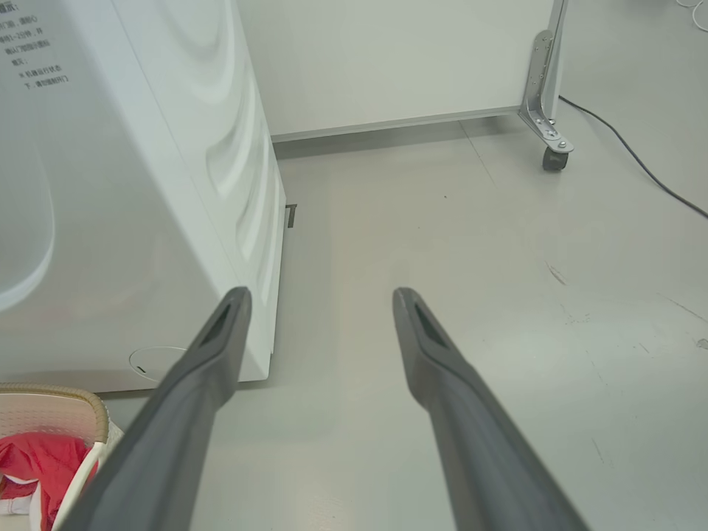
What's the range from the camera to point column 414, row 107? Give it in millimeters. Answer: 880mm.
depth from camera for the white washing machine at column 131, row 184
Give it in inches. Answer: 10.0in.
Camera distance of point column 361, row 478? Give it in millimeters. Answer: 423mm.
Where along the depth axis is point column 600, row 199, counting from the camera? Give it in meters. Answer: 0.771m.
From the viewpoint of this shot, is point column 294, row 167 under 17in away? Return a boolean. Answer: False
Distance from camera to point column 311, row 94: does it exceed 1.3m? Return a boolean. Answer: False
